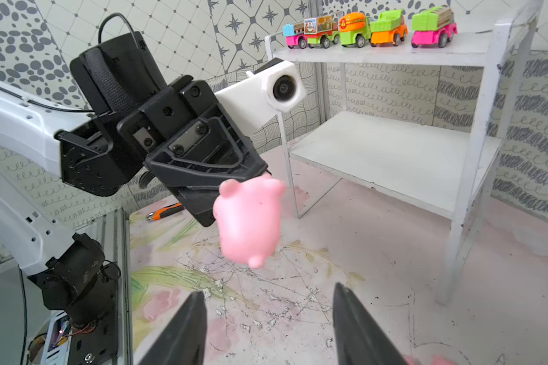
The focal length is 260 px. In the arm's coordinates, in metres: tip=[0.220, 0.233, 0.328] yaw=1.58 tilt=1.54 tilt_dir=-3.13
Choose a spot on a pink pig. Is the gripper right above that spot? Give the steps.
Pink pig: at (246, 209)
Where the gripper would land: below the picture
Error right in the picture ≈ -0.009 m
Error up in the picture ≈ 0.035 m
Picture right, in the arm's axes = (cos(yaw), sin(yaw)) = (cos(1.58), sin(1.58)) = (-0.009, 1.000)
Picture up, in the arm's axes = (-sin(yaw), cos(yaw)) = (-1.000, -0.009)
Move = error right × picture right + error up × picture up = -0.009 × (-0.009, 1.000) + 0.035 × (-1.000, -0.009) = (-0.035, -0.009) m
Target = tip + move = (0.220, 0.233) + (-0.035, -0.009) = (0.185, 0.224) m
Distance to move = √((-0.035)² + (-0.009)²) = 0.036 m
Lined up (within 0.02 m)? 0.036 ≥ 0.02, so no
